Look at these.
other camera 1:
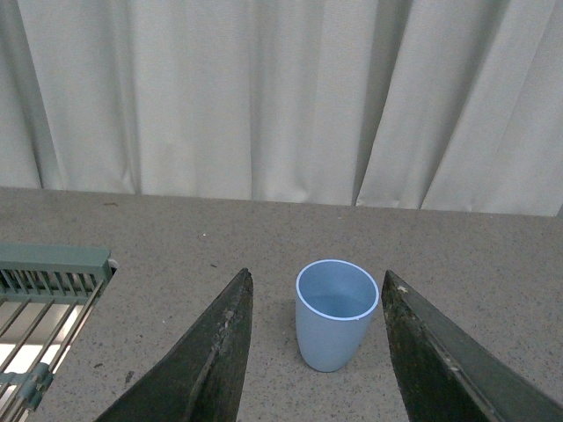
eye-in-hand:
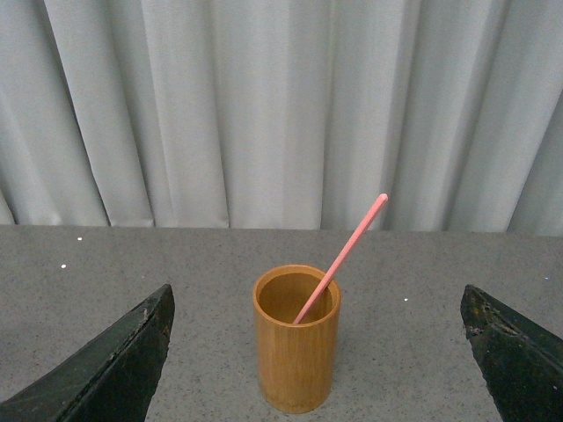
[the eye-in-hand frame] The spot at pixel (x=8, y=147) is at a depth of twenty-three inches.
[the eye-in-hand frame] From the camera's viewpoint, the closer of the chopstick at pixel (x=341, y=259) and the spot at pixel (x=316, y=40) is the chopstick at pixel (x=341, y=259).
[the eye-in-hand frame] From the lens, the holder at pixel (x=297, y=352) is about twelve inches away.
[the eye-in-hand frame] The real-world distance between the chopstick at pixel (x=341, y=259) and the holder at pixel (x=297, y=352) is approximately four inches.
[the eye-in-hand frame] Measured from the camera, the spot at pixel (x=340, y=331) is seventeen inches away.
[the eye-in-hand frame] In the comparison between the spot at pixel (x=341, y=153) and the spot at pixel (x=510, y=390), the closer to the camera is the spot at pixel (x=510, y=390).
